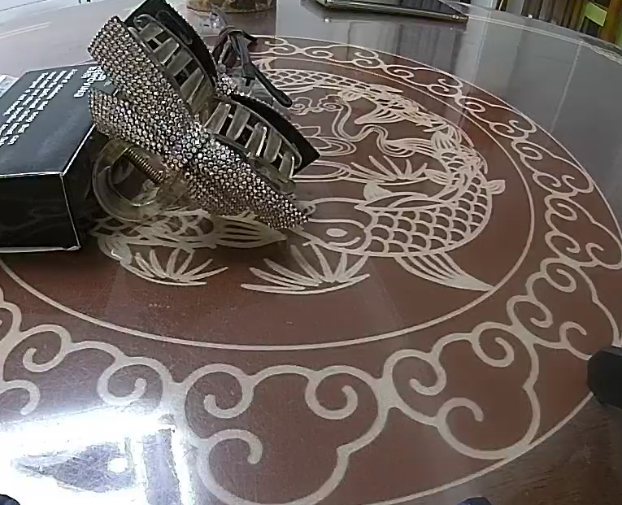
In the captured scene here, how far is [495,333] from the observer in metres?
0.16

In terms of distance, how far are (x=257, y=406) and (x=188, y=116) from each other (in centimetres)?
8.9

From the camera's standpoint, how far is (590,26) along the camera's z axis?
175.4cm

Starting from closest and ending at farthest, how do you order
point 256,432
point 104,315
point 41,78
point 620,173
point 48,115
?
point 256,432 → point 104,315 → point 48,115 → point 41,78 → point 620,173

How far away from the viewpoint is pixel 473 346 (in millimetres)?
157

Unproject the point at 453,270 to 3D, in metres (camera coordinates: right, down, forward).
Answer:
(0.053, 0.005, 0.183)

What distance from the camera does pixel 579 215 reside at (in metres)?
0.23

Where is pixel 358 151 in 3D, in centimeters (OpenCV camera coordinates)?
(2.4, -4.9, 23.8)

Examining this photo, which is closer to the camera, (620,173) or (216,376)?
(216,376)

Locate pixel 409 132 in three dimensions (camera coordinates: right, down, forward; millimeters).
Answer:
(53, -65, 261)

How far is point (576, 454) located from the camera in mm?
131

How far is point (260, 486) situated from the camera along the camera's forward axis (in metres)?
0.11

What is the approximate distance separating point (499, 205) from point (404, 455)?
138mm

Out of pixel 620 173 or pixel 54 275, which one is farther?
pixel 620 173

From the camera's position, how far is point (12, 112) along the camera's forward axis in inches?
6.99

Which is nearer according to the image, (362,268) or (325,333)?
(325,333)

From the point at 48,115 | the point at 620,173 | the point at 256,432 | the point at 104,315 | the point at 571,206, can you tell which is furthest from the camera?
the point at 620,173

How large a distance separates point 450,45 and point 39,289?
394mm

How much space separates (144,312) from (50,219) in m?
0.05

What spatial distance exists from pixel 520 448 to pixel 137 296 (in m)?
0.13

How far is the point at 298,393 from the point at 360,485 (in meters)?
0.03

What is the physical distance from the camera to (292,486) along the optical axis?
11.5cm

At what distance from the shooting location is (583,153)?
0.29 metres
